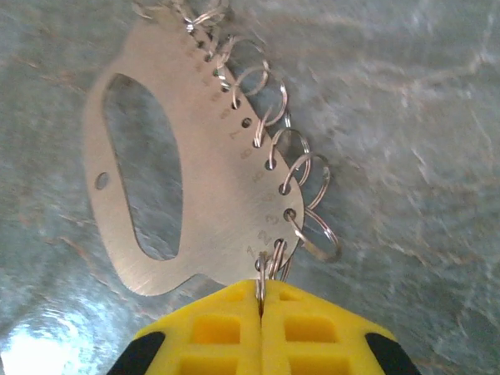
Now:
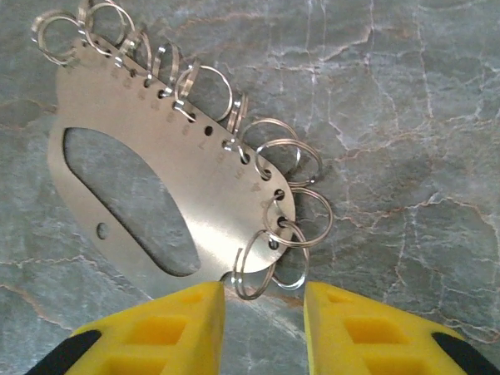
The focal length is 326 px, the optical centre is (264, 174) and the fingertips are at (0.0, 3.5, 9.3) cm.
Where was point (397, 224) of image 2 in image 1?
[468, 272]
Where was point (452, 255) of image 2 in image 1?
out of view
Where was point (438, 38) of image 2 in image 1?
out of view
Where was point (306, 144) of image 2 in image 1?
[384, 169]
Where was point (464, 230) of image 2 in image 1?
out of view
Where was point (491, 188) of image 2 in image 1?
out of view
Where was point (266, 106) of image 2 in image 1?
[347, 121]
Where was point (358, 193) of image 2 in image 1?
[431, 231]
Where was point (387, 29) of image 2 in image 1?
out of view
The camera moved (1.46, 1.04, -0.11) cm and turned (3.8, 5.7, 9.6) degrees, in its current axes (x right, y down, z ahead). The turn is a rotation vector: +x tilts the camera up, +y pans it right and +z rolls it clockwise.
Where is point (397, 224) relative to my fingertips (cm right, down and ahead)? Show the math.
In image 1: (468, 272)
Lens distortion: small
Without the rotation = (468, 272) rotated by (-3.8, -5.7, -9.6) degrees = (443, 258)
Shift in x = 443 - 397 = 46 px
Pixels from centre = 443 - 264 = 179 px
Depth = (focal length * move right - pixels from centre * move ahead) / shift = (326 * 1.46 - 179 * (-0.11)) / 46 = (475.96 - (-19.69)) / 46 = 495.65 / 46 = 10.8 cm
Right of the camera = (x - centre x) * depth / focal length = (397 - 264) * 10.8 / 326 = 4.4 cm
Down from the camera = (y - centre y) * depth / focal length = (224 - 174) * 10.8 / 326 = 1.7 cm
From the fingertips = (right, down, depth) - fingertips = (4.4, 1.7, 10.8) - (0.0, 3.5, 9.3) = (4.4, -1.8, 1.5) cm
If I closed now, would that point be between the fingertips? no
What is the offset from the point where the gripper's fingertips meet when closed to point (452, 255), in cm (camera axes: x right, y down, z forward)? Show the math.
In image 1: out of view, so can't triangulate
Depth by eye: about 9.5 cm
Right of the camera = (x - centre x) * depth / focal length = (452 - 264) * 9.5 / 326 = 5.5 cm
Down from the camera = (y - centre y) * depth / focal length = (255 - 174) * 9.5 / 326 = 2.4 cm
From the fingertips = (right, down, depth) - fingertips = (5.5, 2.4, 9.5) - (0.0, 3.5, 9.3) = (5.5, -1.1, 0.2) cm
If I closed now, would that point be between the fingertips? no
